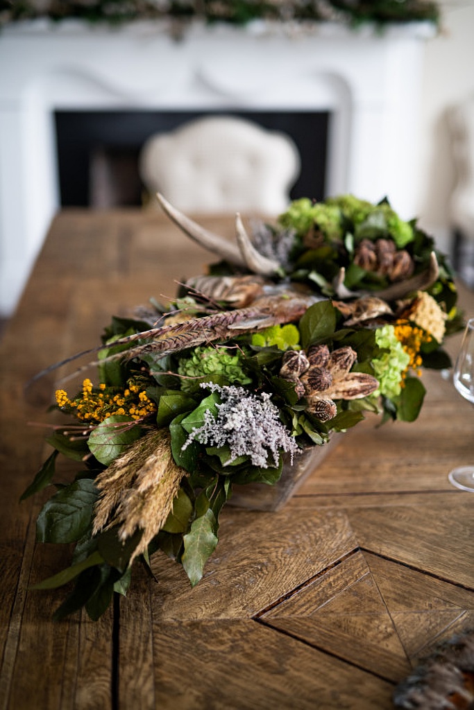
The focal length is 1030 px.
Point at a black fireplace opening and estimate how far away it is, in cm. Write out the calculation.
Location: (127, 132)
Edges: (57, 155), (325, 141)
Apparent size = √((325 − 57)² + (155 − 141)²) = 268 px
Actual size ≈ 109.1 cm
Depth = focal length × actual size / apparent size = 1030 × 109.1 / 268 = 419.3 cm
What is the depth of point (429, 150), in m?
4.410
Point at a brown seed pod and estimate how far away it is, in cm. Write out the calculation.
Location: (354, 386)
Edges: (330, 391), (378, 381)
Apparent size = √((378 − 330)² + (391 − 381)²) = 49 px
Actual size ≈ 5.6 cm
Depth = focal length × actual size / apparent size = 1030 × 5.6 / 49 = 117.7 cm
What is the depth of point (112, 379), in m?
1.194
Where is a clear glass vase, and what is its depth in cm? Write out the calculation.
Location: (285, 482)
Edges: (235, 506), (339, 439)
Apparent size = √((339 − 235)² + (506 − 439)²) = 124 px
Actual size ≈ 14.5 cm
Depth = focal length × actual size / apparent size = 1030 × 14.5 / 124 = 120.4 cm
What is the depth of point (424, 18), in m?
3.582
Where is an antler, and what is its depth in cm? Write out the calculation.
Location: (221, 245)
Edges: (156, 197), (277, 272)
Apparent size = √((277 − 156)² + (272 − 197)²) = 142 px
Actual size ≈ 19.8 cm
Depth = focal length × actual size / apparent size = 1030 × 19.8 / 142 = 143.6 cm
